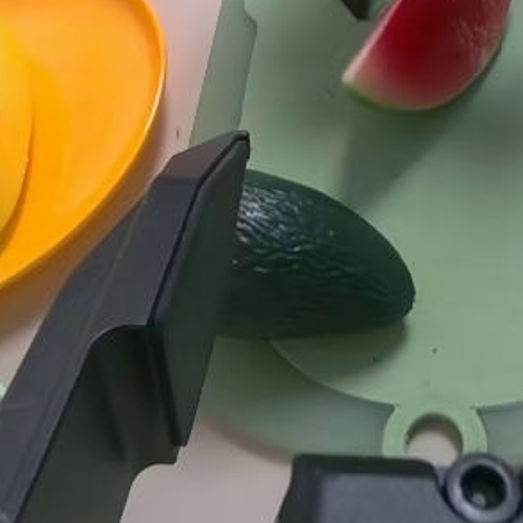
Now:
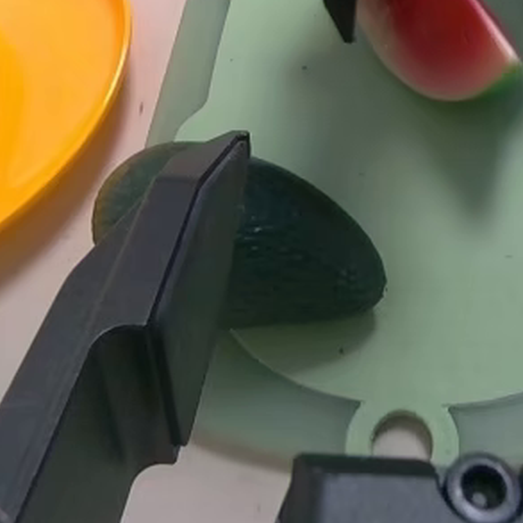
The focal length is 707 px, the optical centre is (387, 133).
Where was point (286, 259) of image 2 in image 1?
[323, 275]
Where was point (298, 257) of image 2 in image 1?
[334, 273]
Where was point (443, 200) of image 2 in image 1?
[465, 215]
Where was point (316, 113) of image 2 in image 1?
[343, 134]
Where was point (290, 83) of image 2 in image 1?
[316, 106]
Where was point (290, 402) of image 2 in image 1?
[328, 408]
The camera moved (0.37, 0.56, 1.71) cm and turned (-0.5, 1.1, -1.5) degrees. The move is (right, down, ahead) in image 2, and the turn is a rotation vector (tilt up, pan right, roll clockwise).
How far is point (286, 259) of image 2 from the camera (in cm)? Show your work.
Same point in image 1: (323, 275)
Lens distortion: small
Corrected for the turn = (323, 275) rotated by (0.5, -1.1, 1.5) degrees = (306, 267)
Shift in x = 306 - 286 = 20 px
Pixels from centre = 306 - 387 = -81 px
Depth = (focal length * move right - pixels from centre * move ahead) / shift = (707 * 0.37 - (-81) * 1.71) / 20 = (261.59 - (-138.51)) / 20 = 400.1 / 20 = 20.0 cm
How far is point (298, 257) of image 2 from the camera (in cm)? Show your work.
Same point in image 1: (334, 273)
Lens distortion: small
Corrected for the turn = (334, 273) rotated by (0.5, -1.1, 1.5) degrees = (317, 265)
Shift in x = 317 - 298 = 19 px
Pixels from centre = 317 - 387 = -70 px
Depth = (focal length * move right - pixels from centre * move ahead) / shift = (707 * 0.37 - (-70) * 1.71) / 19 = (261.59 - (-119.7)) / 19 = 381.29 / 19 = 20.1 cm
